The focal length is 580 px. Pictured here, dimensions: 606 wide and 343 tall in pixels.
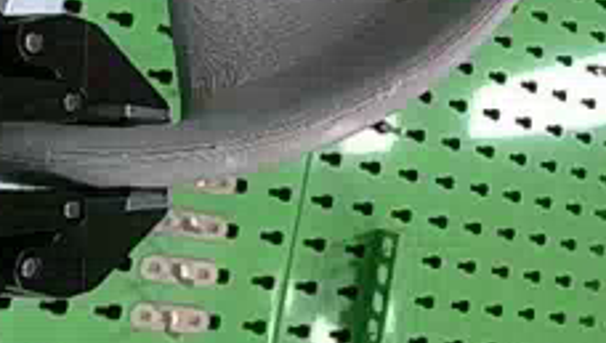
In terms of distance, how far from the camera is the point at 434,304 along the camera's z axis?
2.287 ft

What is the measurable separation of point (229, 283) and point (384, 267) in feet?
0.554

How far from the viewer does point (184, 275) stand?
2.094 ft

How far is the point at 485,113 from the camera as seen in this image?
0.734 meters

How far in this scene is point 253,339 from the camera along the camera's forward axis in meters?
0.654

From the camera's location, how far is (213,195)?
64.9 centimetres

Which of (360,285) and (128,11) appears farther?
(360,285)

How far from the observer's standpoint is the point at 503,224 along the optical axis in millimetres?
717

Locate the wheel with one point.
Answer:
[272, 134]

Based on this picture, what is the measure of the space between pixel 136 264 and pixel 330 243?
0.678 ft

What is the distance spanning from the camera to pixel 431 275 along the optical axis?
2.287ft

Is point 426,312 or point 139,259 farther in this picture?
point 426,312

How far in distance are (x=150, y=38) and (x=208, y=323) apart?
0.309 meters

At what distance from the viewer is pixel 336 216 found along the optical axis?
0.675 metres

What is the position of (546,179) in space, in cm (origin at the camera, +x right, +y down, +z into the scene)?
(32.6, 1.1, 73.1)

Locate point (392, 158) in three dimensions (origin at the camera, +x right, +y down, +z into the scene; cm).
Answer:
(10.9, -1.6, 68.8)

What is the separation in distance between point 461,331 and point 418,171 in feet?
0.684
